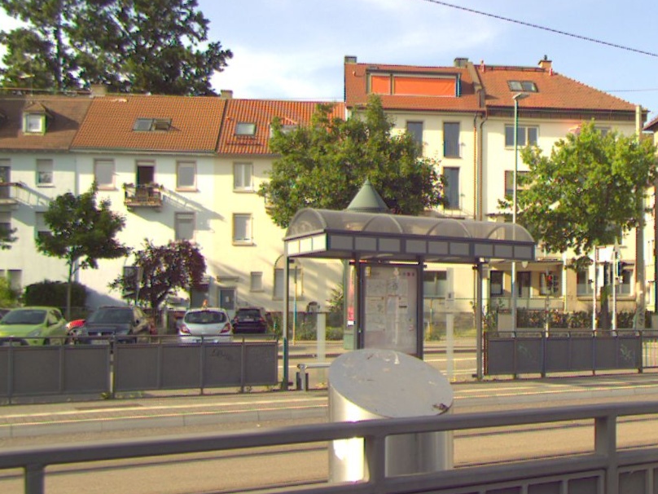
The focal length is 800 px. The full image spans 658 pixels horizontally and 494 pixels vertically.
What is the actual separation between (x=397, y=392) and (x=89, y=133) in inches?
1575

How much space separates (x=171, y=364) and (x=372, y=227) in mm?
3940

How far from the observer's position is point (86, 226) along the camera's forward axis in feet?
123

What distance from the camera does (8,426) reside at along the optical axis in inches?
383

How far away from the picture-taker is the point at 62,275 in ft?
145

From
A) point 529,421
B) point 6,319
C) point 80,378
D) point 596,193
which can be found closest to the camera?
point 529,421

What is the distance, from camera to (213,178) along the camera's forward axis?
1888 inches

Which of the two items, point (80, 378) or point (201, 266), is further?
point (201, 266)

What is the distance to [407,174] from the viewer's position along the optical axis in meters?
37.1

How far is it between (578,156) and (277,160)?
14.3 metres

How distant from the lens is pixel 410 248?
1342 centimetres

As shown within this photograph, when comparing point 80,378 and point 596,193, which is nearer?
point 80,378

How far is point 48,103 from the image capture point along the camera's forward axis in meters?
51.3

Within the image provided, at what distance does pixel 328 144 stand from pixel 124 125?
15630 mm

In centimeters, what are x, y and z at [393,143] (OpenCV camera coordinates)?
(307, -461, 3718)

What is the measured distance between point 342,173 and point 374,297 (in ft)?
70.0

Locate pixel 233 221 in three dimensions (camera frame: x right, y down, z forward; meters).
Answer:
(-5.47, -1.41, 47.96)

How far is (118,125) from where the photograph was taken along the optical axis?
49128 millimetres

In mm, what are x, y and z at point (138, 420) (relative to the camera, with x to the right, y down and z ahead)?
(-2375, 2103, 10358)

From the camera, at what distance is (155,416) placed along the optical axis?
10.4 m

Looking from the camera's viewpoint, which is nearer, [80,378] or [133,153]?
[80,378]

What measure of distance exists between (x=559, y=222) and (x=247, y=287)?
18647 mm

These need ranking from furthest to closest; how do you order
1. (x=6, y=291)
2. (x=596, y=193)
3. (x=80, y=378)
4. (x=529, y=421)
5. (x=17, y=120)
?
(x=17, y=120) → (x=6, y=291) → (x=596, y=193) → (x=80, y=378) → (x=529, y=421)
